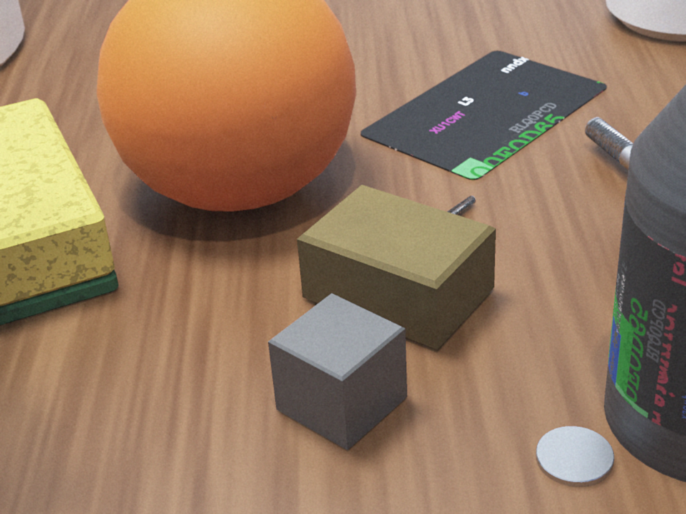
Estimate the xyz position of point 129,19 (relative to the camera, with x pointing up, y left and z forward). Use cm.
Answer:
(7.2, 6.5, 34.8)

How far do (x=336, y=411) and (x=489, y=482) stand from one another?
41 mm

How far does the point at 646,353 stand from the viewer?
26.4 centimetres

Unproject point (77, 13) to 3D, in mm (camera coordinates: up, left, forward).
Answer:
(112, 122, 525)

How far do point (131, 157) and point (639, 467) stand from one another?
17.8 centimetres

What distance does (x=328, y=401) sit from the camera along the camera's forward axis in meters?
0.285

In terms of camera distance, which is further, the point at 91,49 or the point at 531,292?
the point at 91,49

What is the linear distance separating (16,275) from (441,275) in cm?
12.4

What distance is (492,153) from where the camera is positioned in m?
0.403

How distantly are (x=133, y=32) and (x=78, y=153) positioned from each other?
3.53 inches

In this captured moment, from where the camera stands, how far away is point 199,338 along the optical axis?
330 millimetres

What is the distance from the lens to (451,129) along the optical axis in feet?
1.372

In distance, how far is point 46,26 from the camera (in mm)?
516

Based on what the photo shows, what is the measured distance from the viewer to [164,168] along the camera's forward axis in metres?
0.349

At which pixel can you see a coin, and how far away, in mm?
[574, 456], 282 mm

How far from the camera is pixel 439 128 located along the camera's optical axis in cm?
41.9

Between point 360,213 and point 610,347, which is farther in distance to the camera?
point 360,213

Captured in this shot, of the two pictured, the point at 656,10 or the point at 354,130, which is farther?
the point at 656,10
